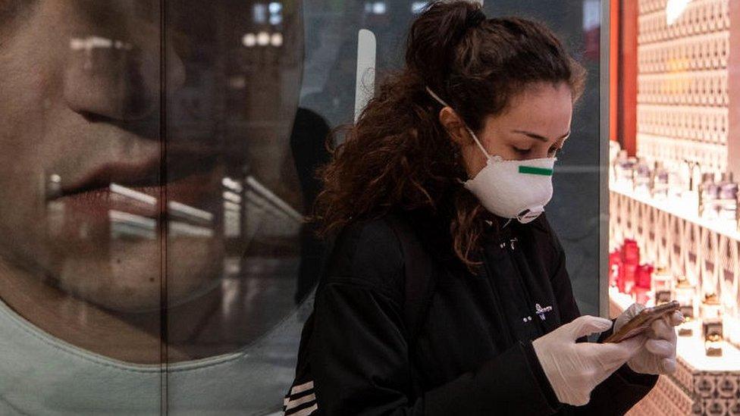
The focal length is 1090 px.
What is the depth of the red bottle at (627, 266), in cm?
518.0
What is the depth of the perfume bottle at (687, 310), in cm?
442.2
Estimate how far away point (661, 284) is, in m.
4.773
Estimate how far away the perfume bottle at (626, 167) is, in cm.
576.6
